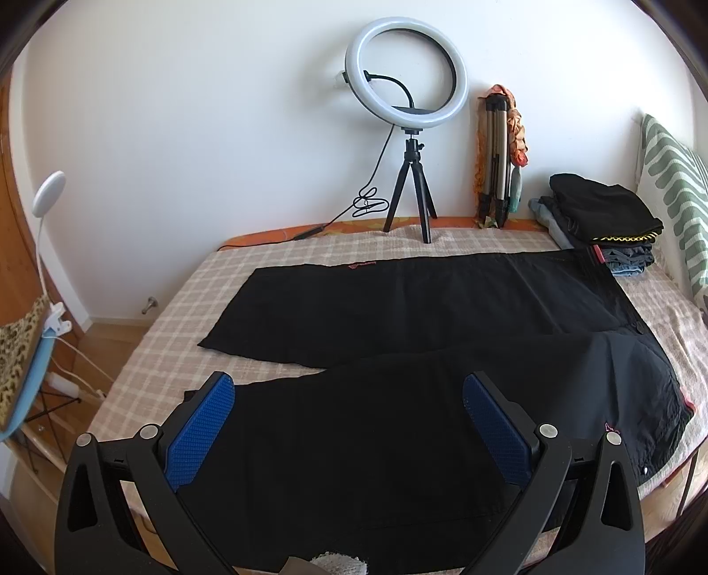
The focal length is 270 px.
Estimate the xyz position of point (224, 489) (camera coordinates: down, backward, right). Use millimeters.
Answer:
(176, -177, -112)

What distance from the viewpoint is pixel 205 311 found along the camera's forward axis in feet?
1.34

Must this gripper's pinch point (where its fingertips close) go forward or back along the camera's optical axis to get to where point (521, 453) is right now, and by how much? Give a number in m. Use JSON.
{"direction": "back", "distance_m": 0.072}

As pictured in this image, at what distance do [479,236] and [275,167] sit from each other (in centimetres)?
47.8

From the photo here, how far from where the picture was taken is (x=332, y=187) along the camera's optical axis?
0.59 meters

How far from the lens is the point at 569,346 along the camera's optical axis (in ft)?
0.67

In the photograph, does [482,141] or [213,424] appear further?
[482,141]

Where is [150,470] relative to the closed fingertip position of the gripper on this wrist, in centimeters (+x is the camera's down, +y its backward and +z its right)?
(1.3, 8.4, -5.3)

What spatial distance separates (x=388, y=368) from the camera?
0.26 meters

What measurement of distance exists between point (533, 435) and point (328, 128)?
61.1 cm

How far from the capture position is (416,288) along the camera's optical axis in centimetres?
38.1

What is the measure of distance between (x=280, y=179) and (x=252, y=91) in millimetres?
235

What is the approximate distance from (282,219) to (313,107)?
0.939 feet

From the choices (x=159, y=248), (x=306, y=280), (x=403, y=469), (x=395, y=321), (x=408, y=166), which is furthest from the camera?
(x=159, y=248)

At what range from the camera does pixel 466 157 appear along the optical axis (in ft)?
1.69

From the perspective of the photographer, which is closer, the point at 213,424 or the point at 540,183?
the point at 213,424

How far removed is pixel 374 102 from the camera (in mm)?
398

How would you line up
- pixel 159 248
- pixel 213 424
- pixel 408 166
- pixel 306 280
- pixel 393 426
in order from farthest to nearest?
1. pixel 159 248
2. pixel 408 166
3. pixel 306 280
4. pixel 393 426
5. pixel 213 424

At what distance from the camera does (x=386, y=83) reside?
1.418 feet

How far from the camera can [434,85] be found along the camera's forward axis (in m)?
0.42

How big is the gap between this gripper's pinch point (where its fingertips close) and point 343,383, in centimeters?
14.0

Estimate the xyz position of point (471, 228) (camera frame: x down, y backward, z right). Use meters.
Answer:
(-0.137, -0.531, 0.264)

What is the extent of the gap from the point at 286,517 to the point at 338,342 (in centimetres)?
20.3

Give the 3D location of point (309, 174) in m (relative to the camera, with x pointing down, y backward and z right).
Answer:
(-0.273, -0.579, -0.091)

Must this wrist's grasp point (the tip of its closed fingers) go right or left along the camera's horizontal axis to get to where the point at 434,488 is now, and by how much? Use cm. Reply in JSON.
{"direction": "right", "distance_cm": 6.7}

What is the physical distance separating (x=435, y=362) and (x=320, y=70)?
58.7 cm

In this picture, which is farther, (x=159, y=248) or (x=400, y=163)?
(x=159, y=248)
